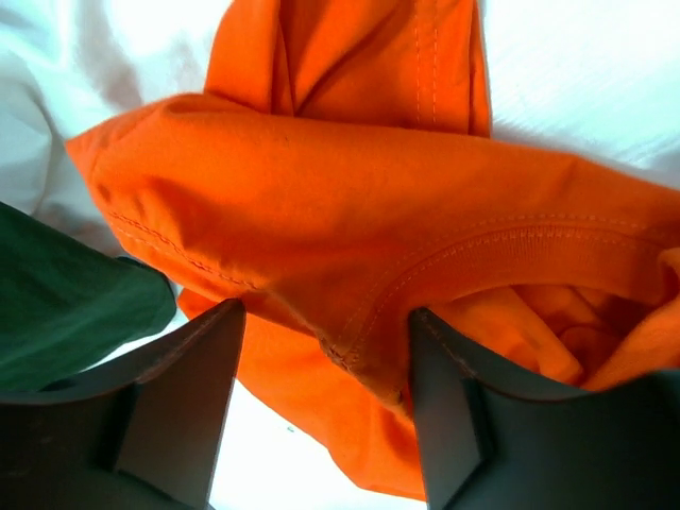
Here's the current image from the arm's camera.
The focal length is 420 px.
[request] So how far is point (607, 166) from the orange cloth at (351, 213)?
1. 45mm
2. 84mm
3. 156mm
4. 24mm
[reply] 2.
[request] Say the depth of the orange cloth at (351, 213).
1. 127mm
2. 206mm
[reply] 1.
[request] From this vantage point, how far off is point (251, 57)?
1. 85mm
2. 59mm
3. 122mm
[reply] 3.
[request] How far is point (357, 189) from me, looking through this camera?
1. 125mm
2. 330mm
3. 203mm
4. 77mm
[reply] 1.
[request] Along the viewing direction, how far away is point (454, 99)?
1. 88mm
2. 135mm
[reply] 2.
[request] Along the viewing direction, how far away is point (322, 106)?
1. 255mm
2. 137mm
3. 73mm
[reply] 2.
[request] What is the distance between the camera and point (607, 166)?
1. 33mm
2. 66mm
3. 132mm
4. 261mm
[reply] 3.
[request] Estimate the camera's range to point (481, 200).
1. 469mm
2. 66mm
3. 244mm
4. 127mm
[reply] 4.
